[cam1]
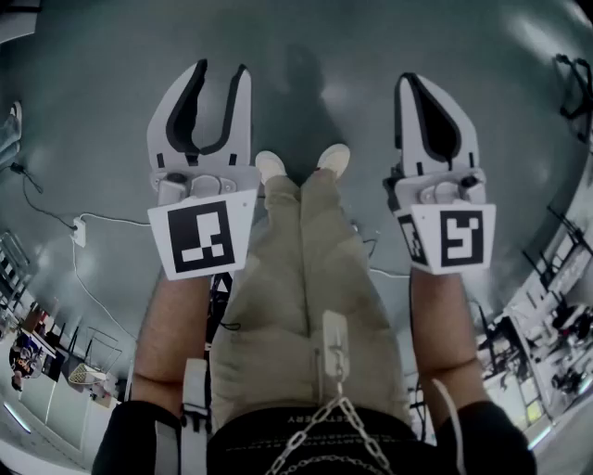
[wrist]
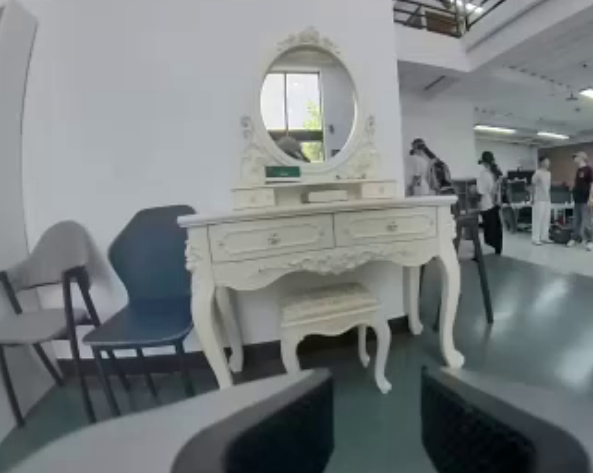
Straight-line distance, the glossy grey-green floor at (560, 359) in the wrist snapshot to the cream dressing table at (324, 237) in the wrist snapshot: 44.1 in.
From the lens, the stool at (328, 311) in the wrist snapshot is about 33.0 in away.
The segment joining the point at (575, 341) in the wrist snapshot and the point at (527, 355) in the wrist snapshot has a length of 12.3 in.
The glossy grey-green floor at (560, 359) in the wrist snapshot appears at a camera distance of 29.9 in.
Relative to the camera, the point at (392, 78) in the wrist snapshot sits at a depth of 45.7 in.
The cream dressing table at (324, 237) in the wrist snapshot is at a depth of 33.6 in.
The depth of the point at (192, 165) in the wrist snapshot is 44.6 in.
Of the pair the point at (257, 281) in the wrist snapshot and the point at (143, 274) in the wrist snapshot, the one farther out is the point at (143, 274) in the wrist snapshot.
